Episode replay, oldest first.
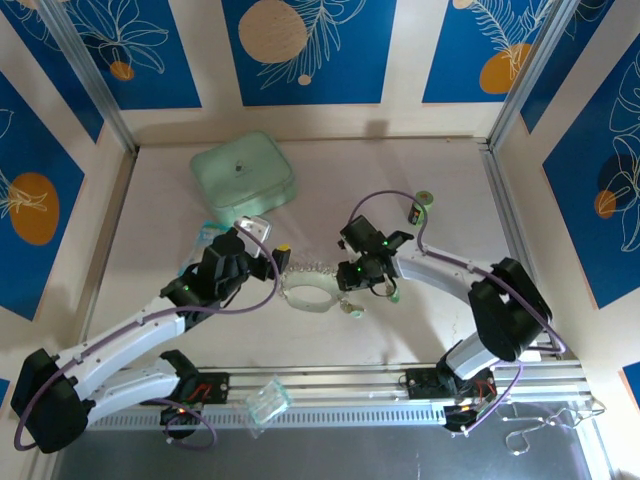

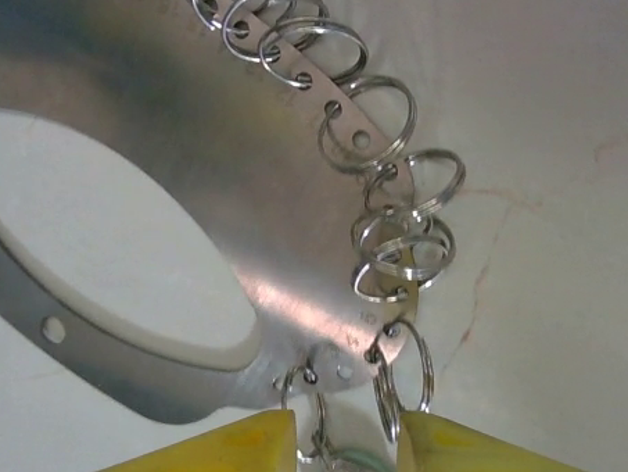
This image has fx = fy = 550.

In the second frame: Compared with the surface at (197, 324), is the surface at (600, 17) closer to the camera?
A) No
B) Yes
B) Yes

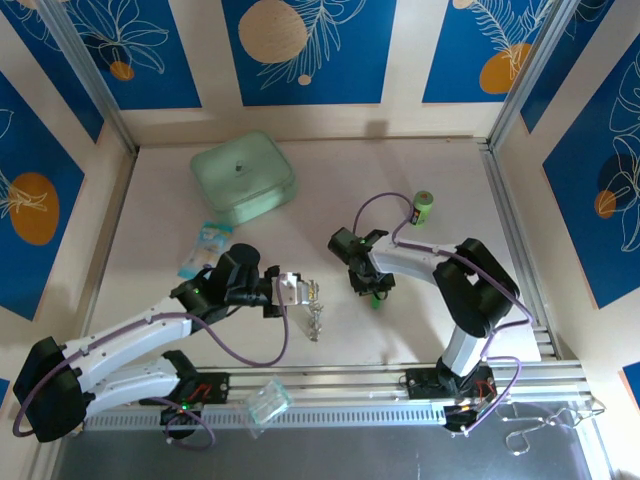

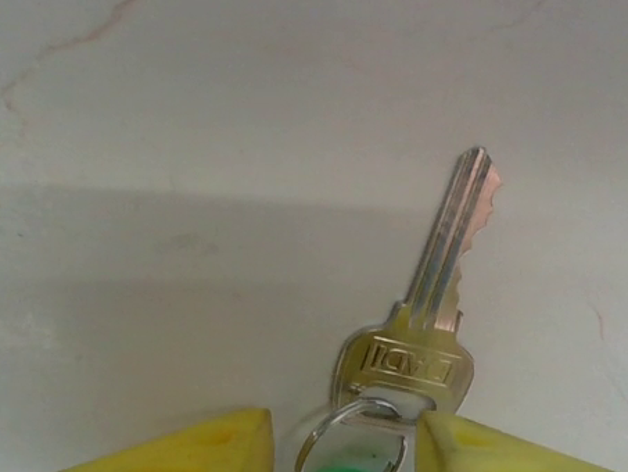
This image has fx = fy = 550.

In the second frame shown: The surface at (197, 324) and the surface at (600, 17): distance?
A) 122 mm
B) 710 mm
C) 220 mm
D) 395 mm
A) 122 mm

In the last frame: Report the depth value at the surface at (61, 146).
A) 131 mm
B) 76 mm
B) 76 mm

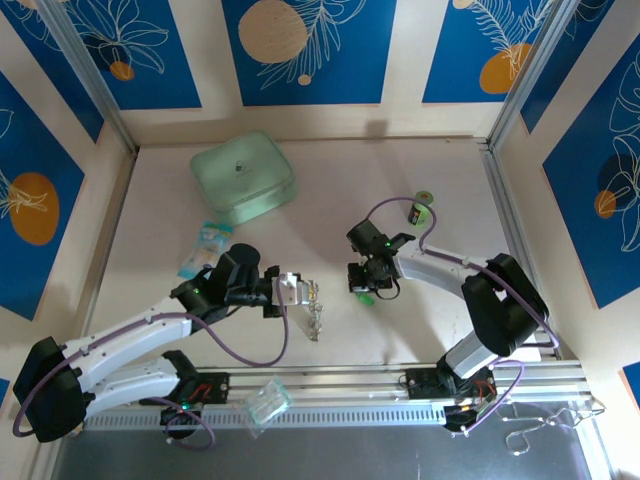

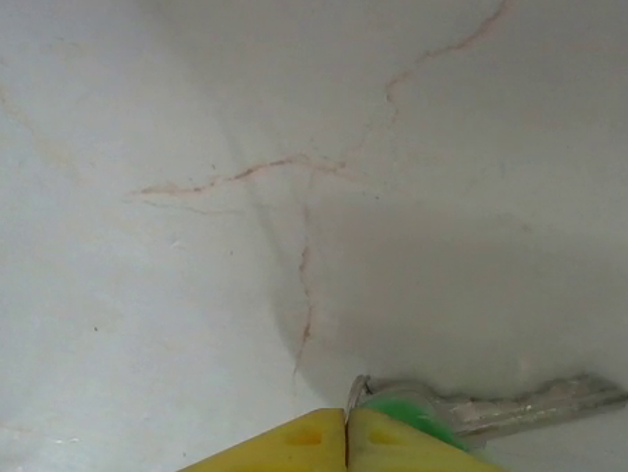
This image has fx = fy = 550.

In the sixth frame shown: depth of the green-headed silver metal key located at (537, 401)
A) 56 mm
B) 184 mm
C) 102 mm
C) 102 mm

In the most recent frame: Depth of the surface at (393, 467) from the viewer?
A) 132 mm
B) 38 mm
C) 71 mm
C) 71 mm

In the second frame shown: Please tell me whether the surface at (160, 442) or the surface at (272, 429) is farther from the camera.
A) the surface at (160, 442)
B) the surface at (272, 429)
A) the surface at (160, 442)

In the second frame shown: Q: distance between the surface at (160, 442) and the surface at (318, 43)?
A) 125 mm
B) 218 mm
A) 125 mm

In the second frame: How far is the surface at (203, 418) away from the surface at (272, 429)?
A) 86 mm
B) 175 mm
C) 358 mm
A) 86 mm

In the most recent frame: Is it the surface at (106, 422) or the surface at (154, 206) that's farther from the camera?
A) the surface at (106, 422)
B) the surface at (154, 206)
A) the surface at (106, 422)

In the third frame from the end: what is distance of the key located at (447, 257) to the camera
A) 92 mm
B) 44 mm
A) 92 mm

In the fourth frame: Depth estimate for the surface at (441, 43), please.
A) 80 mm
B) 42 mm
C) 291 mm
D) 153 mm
A) 80 mm

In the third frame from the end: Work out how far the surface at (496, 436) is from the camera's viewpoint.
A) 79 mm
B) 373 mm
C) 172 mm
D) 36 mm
A) 79 mm

